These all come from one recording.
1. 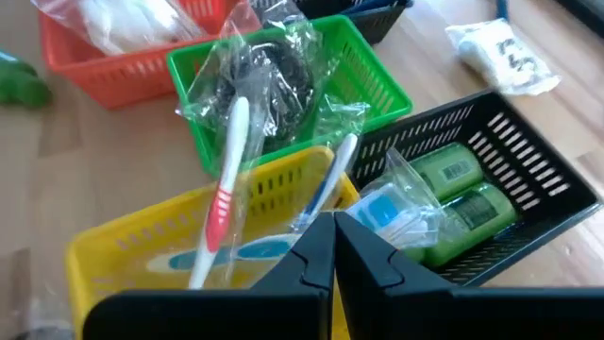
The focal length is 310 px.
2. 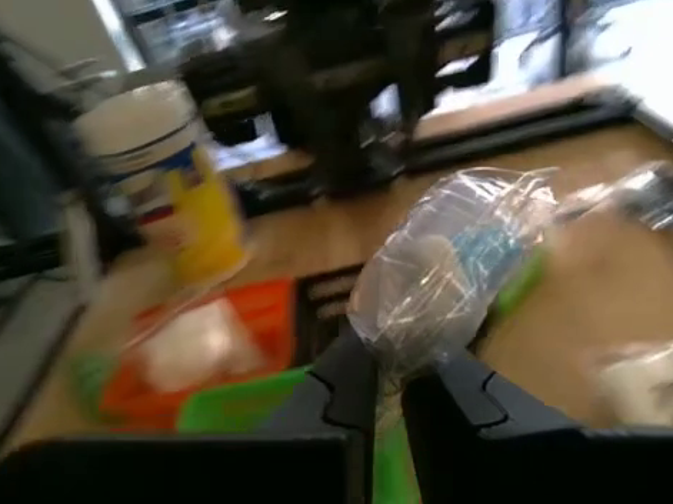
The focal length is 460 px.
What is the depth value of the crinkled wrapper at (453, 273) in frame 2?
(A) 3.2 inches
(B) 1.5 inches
(A) 3.2 inches
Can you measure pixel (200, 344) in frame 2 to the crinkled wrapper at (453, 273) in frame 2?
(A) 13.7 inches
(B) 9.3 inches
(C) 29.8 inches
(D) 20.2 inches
(A) 13.7 inches
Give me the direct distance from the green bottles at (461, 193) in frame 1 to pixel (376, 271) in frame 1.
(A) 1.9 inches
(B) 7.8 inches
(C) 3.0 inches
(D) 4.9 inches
(B) 7.8 inches
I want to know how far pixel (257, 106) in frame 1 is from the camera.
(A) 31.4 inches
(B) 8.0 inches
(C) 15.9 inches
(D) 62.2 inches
(B) 8.0 inches
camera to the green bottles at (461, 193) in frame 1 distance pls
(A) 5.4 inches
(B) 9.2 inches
(B) 9.2 inches
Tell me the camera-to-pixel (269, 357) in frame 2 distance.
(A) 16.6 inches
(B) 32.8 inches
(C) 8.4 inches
(A) 16.6 inches
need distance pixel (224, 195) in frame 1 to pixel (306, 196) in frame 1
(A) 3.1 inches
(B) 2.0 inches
(B) 2.0 inches
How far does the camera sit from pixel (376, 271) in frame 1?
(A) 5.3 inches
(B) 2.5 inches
(B) 2.5 inches
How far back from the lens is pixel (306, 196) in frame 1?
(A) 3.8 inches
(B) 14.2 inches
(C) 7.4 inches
(C) 7.4 inches
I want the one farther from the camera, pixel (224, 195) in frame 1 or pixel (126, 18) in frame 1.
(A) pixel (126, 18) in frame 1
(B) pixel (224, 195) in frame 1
(A) pixel (126, 18) in frame 1
